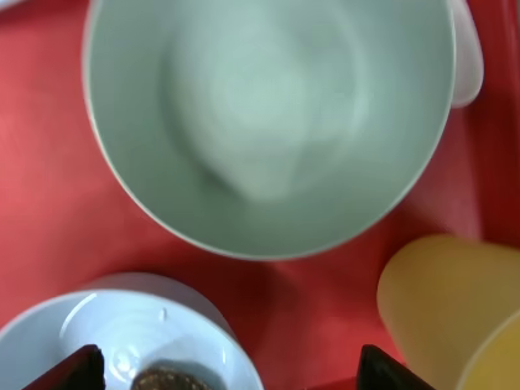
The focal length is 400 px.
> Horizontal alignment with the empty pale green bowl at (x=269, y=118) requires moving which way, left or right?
right
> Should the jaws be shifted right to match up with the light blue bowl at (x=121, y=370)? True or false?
false
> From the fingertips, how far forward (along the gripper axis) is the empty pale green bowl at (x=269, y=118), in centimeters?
10.7 centimeters
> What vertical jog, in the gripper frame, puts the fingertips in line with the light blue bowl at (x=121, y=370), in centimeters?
7.7 centimeters down
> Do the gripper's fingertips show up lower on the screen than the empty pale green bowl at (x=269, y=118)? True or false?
true
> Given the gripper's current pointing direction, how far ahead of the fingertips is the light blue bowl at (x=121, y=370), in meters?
0.072 meters
